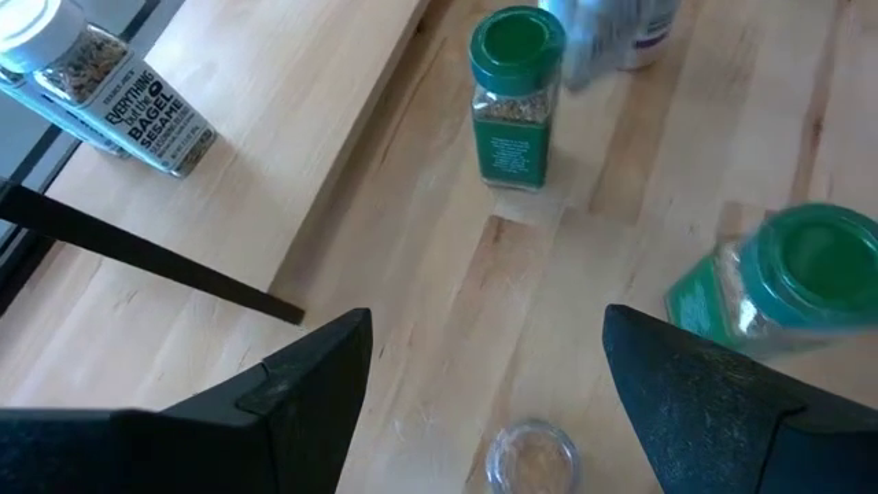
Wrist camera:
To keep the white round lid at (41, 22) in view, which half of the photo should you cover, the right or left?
right

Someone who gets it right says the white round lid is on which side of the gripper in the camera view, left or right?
left

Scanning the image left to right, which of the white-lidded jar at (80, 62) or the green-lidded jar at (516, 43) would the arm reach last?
the green-lidded jar

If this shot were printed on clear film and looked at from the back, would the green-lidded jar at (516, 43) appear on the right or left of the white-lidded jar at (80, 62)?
left

